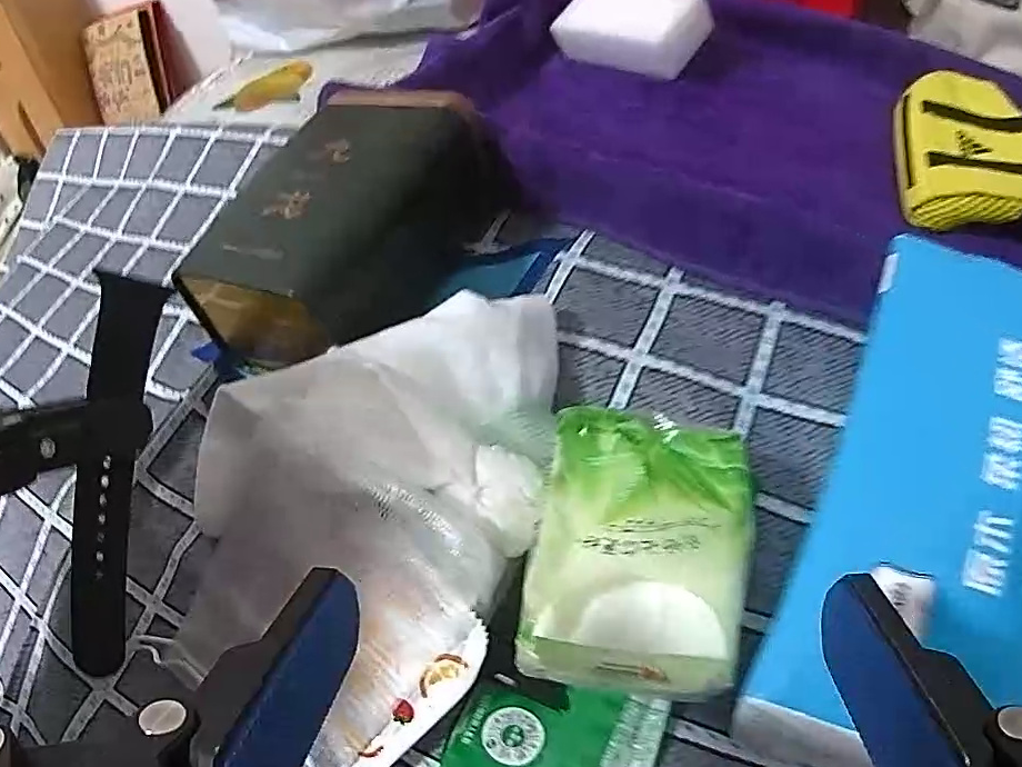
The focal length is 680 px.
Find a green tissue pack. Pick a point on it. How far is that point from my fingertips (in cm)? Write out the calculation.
Where the fingertips would meet: pixel (594, 584), depth: about 12.9 cm
Green tissue pack: pixel (644, 540), depth: about 16.9 cm
Ahead = object depth - fingertip depth = 16.9 - 12.9 = 4.0 cm
Right of the fingertips: about 1.3 cm
Down from the fingertips: about 0.0 cm
Straight-line distance = sqrt(ahead^2 + right^2 + down^2) = sqrt(4.0^2 + 1.3^2 + 0.0^2) = 4.2 cm
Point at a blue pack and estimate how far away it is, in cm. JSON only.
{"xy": [978, 465], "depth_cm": 14.8}
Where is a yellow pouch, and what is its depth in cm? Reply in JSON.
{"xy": [965, 143], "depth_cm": 28.0}
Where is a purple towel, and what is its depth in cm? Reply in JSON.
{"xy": [750, 169], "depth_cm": 30.2}
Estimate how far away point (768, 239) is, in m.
0.243
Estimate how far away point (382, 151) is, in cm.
24.1
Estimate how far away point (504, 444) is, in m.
0.210
